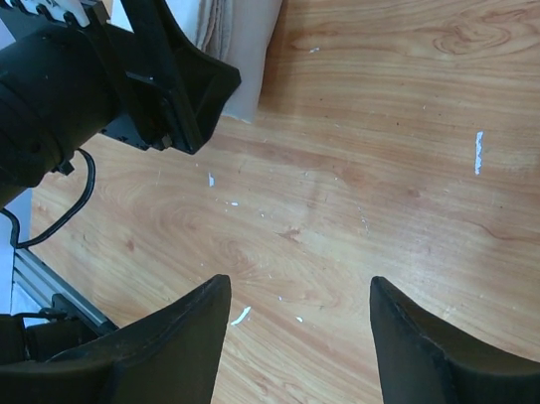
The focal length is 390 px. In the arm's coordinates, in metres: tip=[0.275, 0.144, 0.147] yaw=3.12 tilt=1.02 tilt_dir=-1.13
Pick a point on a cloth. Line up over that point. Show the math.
Cloth: pixel (231, 30)
Where the gripper would land: (422, 265)
Offset right in the picture ≈ -0.130 m
Offset up in the picture ≈ 0.175 m
Picture right, in the arm's axes = (cos(yaw), sin(yaw)) = (cos(3.12), sin(3.12)) = (-1.000, 0.022)
Picture up, in the arm's axes = (-sin(yaw), cos(yaw)) = (-0.022, -1.000)
Move = offset right × picture right + offset up × picture up = -0.130 × (-1.000, 0.022) + 0.175 × (-0.022, -1.000) = (0.126, -0.178) m
Target = tip + move = (0.275, 0.144) + (0.126, -0.178) = (0.401, -0.034) m
Distance to move = √(0.126² + (-0.178)²) = 0.218 m
Already lined up (within 0.02 m)? 0.218 ≥ 0.02, so no
